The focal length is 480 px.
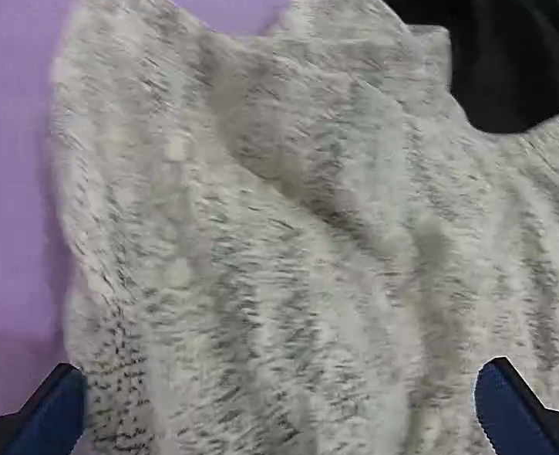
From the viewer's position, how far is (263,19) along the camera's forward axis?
40.3 centimetres

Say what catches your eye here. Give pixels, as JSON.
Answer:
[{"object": "fuzzy grey-and-white garment", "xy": [324, 230]}]

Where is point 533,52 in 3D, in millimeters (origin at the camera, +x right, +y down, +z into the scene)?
(298, -207, 478)

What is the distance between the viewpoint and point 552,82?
0.48 m

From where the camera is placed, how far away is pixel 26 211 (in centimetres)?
21.8

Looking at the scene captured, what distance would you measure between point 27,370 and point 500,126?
51.0 centimetres

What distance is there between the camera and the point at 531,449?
0.264 ft

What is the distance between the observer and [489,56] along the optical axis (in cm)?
47.0

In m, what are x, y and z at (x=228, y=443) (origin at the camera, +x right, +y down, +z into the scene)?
(-0.017, 0.073, 0.150)

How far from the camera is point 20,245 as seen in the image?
20.9 cm

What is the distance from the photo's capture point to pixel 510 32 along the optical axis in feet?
1.53

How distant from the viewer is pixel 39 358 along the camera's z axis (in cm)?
19.1
